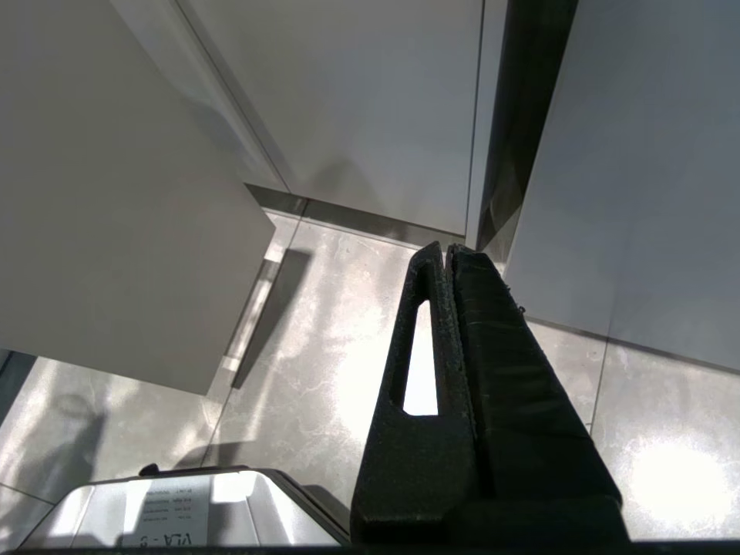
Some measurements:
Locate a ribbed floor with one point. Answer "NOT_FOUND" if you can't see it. NOT_FOUND
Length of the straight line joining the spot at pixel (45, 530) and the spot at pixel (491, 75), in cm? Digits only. 72.6
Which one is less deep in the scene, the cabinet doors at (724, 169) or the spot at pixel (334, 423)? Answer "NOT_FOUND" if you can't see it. cabinet doors at (724, 169)
